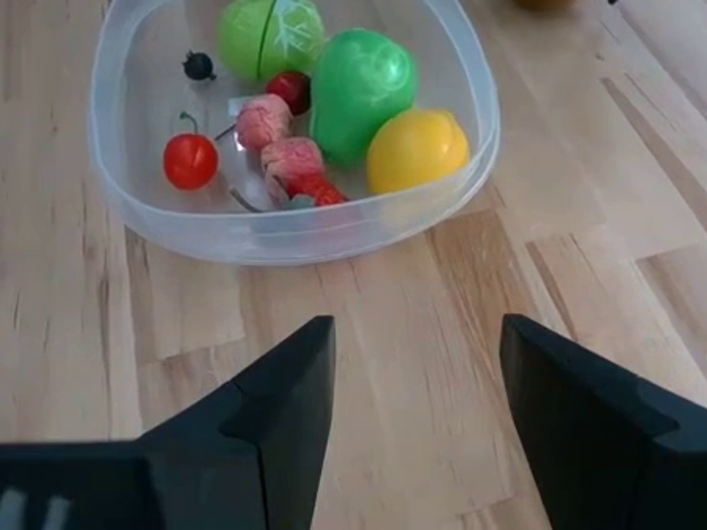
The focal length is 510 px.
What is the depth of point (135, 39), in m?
0.25
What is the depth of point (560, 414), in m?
0.08
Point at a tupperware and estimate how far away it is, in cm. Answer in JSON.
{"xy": [141, 22], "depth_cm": 24.6}
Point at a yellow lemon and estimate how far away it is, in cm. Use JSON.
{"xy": [417, 152], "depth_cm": 21.2}
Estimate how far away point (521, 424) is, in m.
0.09
